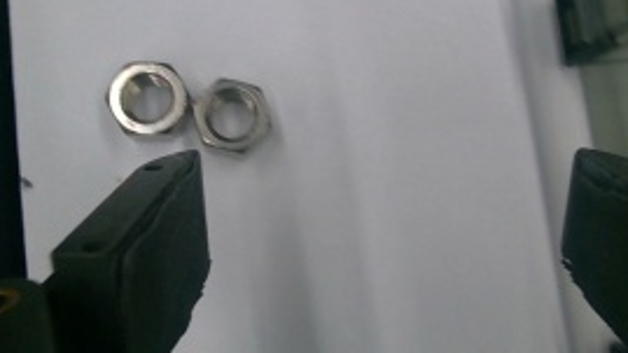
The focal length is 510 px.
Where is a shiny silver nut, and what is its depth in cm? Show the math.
Pixel: (232, 97)
Edges: (194, 116), (269, 116)
Apparent size = 269 - 194 = 75 px
Real size ≈ 2.1 cm
Distance from the camera = focal length × real size / apparent size = 510 × 2.1 / 75 = 14.3 cm
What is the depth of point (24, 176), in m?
0.15
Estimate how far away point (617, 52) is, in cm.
15.3
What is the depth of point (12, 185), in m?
0.18
